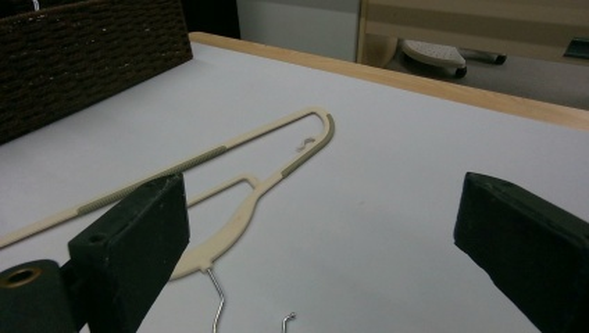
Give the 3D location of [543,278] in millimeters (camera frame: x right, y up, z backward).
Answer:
(56, -25, -67)

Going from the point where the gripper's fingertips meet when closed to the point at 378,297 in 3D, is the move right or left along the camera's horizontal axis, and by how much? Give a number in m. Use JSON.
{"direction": "right", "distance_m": 0.048}

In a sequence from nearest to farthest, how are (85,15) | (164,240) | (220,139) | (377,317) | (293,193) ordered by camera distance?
(164,240) < (377,317) < (293,193) < (220,139) < (85,15)

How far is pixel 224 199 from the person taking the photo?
278mm

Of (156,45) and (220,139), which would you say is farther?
(156,45)

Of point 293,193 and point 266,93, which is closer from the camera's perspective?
point 293,193

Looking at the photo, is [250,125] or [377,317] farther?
[250,125]

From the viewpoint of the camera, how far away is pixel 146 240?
0.233ft

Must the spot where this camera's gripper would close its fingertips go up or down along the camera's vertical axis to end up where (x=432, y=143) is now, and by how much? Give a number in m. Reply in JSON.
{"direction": "up", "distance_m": 0.031}

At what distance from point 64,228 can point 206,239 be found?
0.427ft

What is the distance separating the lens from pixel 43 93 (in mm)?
377

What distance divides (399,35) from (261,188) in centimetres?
135.7

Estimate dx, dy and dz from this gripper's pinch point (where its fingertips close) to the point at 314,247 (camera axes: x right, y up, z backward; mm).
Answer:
(7, -57, -122)

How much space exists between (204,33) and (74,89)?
0.340m

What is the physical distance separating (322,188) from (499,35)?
50.20 inches

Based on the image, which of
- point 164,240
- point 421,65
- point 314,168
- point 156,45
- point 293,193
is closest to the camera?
point 164,240

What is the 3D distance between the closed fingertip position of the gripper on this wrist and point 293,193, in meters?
0.169

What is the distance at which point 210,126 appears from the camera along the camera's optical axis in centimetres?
37.1

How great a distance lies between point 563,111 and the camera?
1.265 feet

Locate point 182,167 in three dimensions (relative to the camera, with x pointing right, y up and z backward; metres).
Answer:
(-0.115, -0.001, -0.311)

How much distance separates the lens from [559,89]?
1.543m

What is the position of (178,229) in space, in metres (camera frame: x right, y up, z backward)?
(-0.033, -0.018, -0.086)

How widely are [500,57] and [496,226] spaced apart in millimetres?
2162

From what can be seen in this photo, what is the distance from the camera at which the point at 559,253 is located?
0.209 ft

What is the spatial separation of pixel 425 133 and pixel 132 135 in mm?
345

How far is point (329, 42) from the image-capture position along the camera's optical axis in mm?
1530

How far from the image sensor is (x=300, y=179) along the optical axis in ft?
0.961
